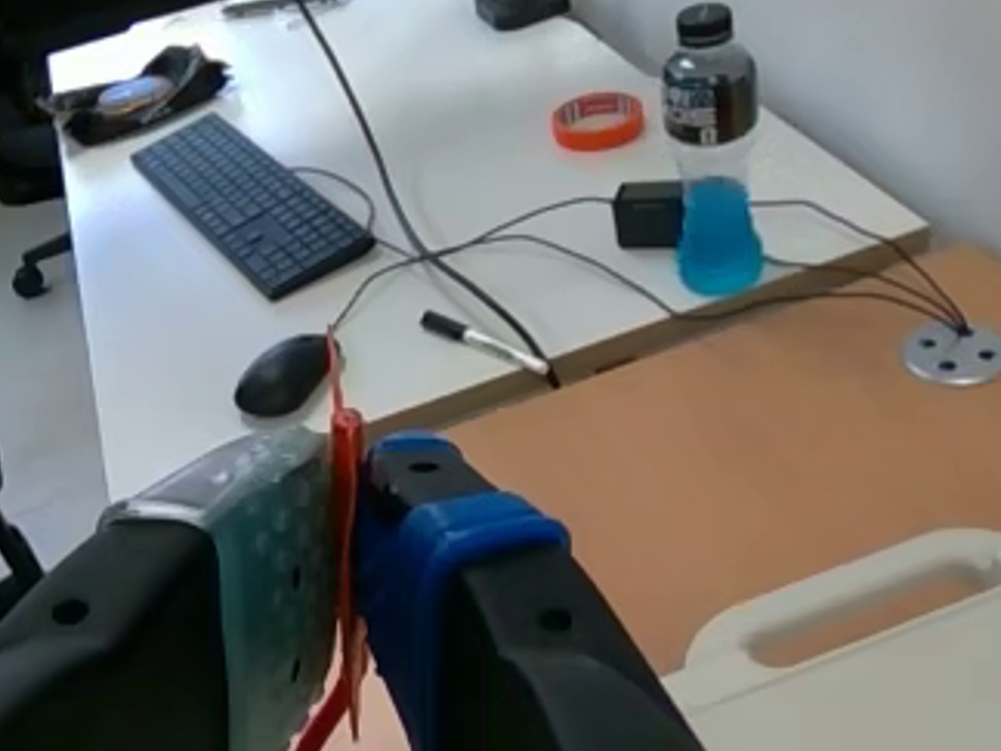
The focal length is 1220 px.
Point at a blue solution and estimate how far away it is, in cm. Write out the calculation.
Pixel: (718, 254)
Edge pixels: (719, 177), (719, 295)
Size in the image = 295 − 177 = 118 px
Actual size ≈ 9.4 cm
Distance = focal length × actual size ÷ size in the image = 1220 × 9.4 ÷ 118 = 97.2 cm
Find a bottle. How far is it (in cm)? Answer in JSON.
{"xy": [712, 72], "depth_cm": 85.3}
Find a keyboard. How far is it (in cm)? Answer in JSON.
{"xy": [285, 239], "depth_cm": 114.5}
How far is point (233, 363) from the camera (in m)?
1.026
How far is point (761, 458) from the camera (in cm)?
83.3
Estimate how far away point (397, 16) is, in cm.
156.1
